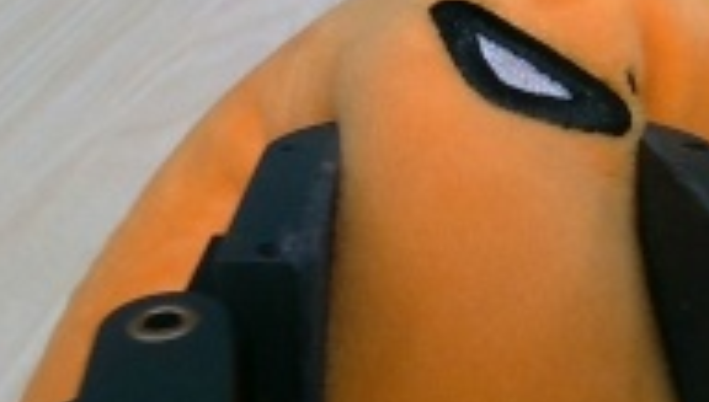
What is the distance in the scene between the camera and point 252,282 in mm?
74

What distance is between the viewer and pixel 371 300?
0.089 metres

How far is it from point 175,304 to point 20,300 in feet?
0.493

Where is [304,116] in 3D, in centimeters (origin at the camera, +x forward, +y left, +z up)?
(12.4, 0.8, 1.3)

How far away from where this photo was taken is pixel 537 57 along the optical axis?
0.370 feet

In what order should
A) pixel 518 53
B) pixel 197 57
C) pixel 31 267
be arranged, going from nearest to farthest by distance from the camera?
pixel 518 53
pixel 31 267
pixel 197 57

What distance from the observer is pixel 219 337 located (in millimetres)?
69

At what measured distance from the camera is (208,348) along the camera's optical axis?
0.222ft

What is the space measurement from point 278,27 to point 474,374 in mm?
185

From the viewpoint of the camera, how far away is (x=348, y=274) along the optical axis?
0.091 meters

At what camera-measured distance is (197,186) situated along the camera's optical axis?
0.125 metres

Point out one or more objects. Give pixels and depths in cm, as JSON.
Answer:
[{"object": "toy", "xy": [500, 300], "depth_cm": 8.7}]

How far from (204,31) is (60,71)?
4.6 cm

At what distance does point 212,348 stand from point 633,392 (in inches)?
1.75

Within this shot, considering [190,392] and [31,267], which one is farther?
[31,267]

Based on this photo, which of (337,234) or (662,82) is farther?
(662,82)

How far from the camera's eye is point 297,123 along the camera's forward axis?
12.5 centimetres

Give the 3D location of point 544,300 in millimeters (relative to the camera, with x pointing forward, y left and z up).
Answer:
(87, -21, -11)
